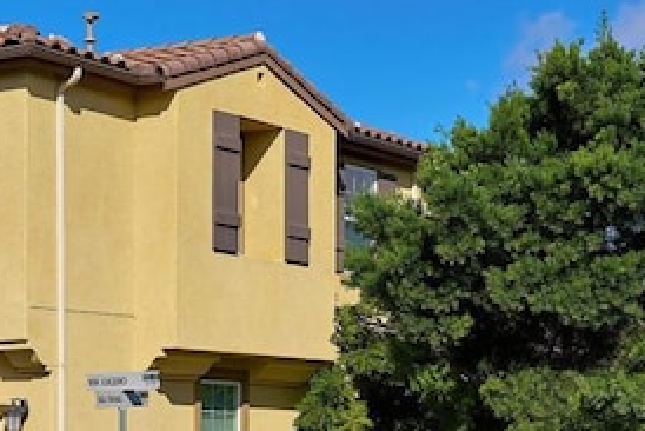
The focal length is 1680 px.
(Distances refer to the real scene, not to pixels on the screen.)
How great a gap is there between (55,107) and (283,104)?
4.18 metres

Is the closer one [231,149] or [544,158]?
[544,158]

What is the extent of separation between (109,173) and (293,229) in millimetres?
3205

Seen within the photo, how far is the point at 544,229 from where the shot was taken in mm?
18249

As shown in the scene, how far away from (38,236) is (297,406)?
595 centimetres

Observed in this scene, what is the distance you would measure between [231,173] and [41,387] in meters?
4.11

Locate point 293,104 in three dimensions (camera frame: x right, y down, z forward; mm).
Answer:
(-421, -1565, 23989)

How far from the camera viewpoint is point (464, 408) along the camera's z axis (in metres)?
19.4

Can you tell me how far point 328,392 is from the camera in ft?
76.8

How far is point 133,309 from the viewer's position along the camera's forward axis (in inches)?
855

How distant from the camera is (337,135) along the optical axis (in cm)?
2511

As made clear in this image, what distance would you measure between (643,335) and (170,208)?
257 inches

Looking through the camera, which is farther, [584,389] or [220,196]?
[220,196]

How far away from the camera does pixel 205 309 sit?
21.9 m

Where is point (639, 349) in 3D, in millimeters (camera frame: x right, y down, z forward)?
(3232, 1382, 17650)

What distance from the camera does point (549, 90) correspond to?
19.1 m

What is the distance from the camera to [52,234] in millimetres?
20389

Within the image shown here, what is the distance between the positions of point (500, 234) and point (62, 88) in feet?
19.4

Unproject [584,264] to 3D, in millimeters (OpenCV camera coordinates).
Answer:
(2745, 525, 18071)

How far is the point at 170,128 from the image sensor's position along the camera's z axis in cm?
2179

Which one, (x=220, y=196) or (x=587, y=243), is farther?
(x=220, y=196)
